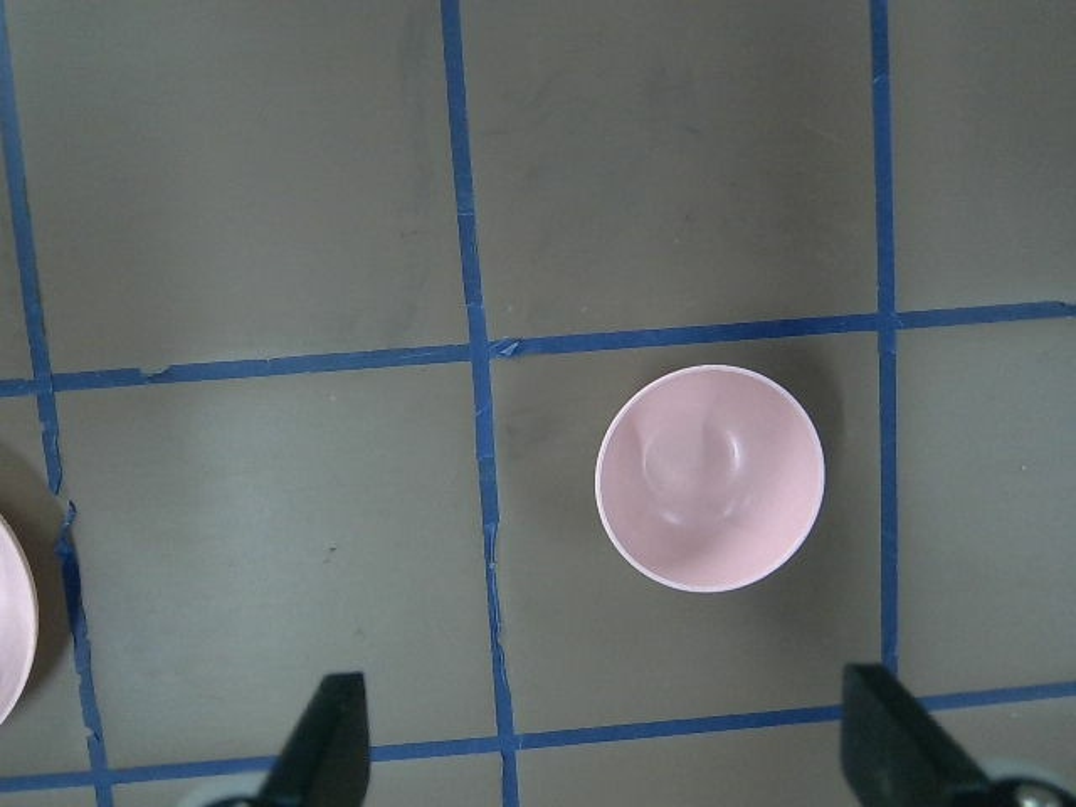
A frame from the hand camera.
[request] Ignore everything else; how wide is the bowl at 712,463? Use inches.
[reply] My estimate is 4.6 in.
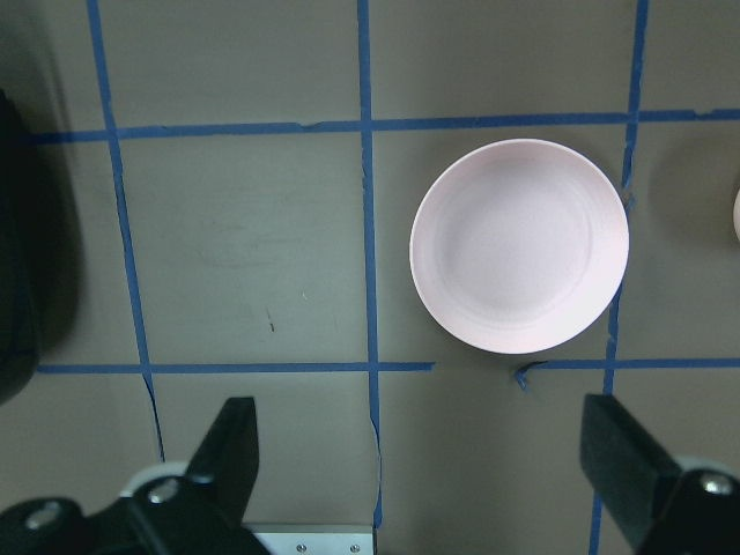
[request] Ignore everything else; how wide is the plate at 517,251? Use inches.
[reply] My estimate is 7.7 in.
